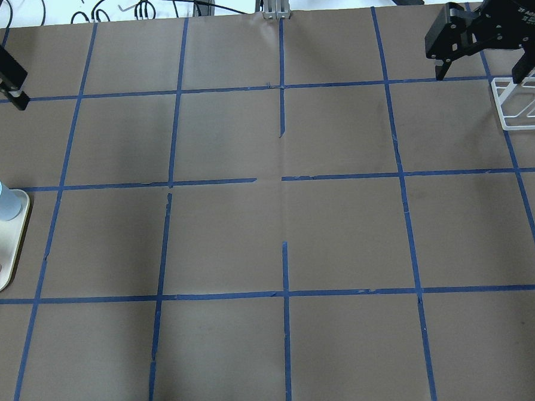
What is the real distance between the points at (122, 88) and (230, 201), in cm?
40.6
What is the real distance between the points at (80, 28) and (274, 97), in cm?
55.9
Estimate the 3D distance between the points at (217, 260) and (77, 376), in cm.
31.7
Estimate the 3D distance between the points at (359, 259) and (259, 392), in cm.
29.8
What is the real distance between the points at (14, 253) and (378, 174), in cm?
75.6
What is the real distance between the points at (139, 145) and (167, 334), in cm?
41.6
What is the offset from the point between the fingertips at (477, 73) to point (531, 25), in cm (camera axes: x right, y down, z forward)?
-1.4, -0.9, -13.1
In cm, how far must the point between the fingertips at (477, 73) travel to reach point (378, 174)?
38.0
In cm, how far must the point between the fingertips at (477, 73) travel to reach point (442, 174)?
38.6
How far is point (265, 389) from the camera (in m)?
0.72
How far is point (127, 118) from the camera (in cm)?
97.2
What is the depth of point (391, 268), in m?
0.80
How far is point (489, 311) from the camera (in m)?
0.75
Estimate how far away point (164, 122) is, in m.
0.96
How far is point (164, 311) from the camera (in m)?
0.79
